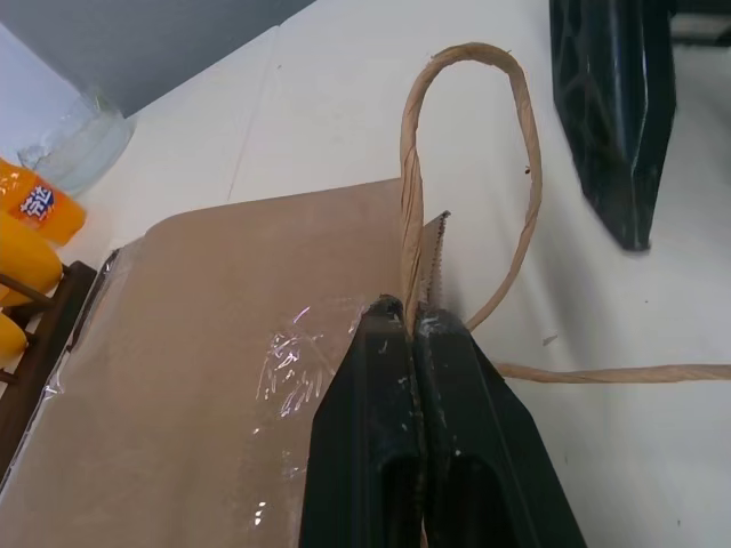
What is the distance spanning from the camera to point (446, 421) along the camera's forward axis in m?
0.061

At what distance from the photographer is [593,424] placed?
0.524 ft

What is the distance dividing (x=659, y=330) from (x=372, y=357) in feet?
0.470

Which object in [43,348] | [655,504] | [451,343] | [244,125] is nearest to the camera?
[451,343]

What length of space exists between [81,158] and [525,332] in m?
0.663

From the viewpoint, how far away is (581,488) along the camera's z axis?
151 mm

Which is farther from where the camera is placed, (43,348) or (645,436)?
(43,348)

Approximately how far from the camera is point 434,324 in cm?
7.5

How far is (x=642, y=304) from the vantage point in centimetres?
17.4

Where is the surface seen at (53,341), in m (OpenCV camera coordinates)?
(-0.255, 0.054, 0.367)

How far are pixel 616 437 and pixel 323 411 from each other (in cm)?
13.1

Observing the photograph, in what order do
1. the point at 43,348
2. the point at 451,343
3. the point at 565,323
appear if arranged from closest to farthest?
the point at 451,343 < the point at 565,323 < the point at 43,348

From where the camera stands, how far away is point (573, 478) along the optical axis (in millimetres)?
153

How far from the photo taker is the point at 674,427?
14.7 centimetres

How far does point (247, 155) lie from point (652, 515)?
1.317 ft

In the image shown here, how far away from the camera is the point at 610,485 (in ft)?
0.483

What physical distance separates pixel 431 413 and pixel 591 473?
0.393 feet

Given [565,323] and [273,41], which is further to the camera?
[273,41]

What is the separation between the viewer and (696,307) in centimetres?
16.4

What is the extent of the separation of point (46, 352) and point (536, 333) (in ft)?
1.216

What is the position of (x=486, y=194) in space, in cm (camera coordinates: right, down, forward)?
(6.4, -4.4, 24.4)

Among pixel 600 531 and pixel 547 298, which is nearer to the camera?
pixel 600 531

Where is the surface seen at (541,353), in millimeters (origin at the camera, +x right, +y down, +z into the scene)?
(71, 31, 184)
